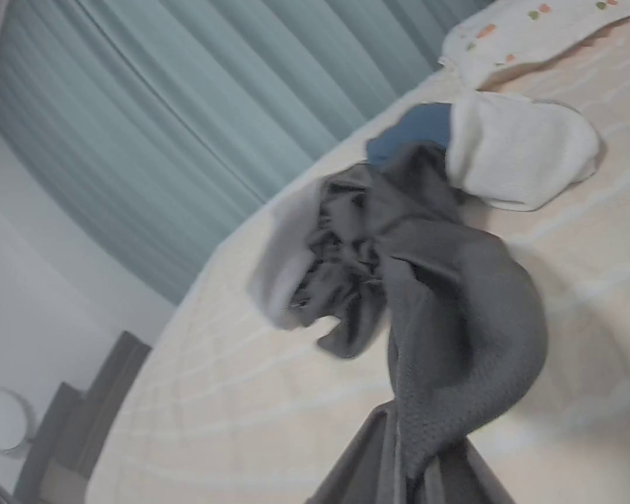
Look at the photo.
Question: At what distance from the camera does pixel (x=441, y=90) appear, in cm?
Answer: about 68.8cm

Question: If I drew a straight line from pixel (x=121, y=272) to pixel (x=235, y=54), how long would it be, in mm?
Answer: about 2163mm

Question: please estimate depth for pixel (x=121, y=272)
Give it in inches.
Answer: about 103.9in

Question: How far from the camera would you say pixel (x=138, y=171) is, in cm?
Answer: about 195.5cm

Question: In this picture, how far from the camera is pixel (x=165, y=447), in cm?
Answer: about 52.0cm

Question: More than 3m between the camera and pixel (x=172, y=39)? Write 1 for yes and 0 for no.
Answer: 0

